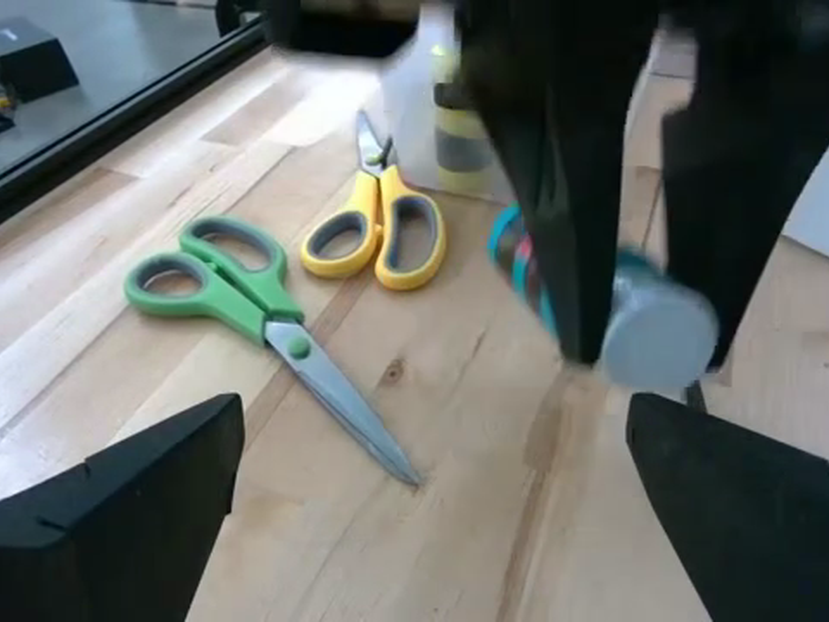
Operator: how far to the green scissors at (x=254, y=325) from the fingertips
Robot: Distance is 16.8 centimetres.
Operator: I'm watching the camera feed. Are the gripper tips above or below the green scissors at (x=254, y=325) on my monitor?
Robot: The gripper tips appear below the green scissors at (x=254, y=325) in the 2D image.
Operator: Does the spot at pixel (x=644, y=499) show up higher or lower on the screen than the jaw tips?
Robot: The spot at pixel (x=644, y=499) is lower in the picture.
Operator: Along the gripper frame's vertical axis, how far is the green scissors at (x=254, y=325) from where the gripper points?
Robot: Shift 3.7 centimetres down.
